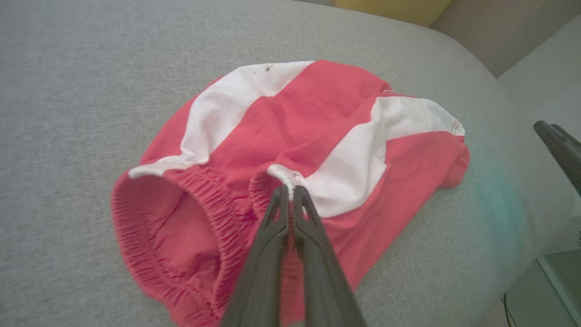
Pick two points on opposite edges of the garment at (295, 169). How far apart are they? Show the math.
True span: about 21.7 cm
Opposite edges: (163, 302), (383, 81)
Apparent span = sqrt((383 - 163)^2 + (302 - 81)^2) = 312 px
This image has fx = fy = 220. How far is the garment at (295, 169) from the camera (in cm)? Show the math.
Distance = focal length * true span / apparent span = 220 * 21.7 / 312 = 15.3 cm
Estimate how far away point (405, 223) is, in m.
0.168
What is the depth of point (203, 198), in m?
0.111
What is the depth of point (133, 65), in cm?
17.8
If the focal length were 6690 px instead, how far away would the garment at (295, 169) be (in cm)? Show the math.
Distance = focal length * true span / apparent span = 6690 * 21.7 / 312 = 465.3 cm
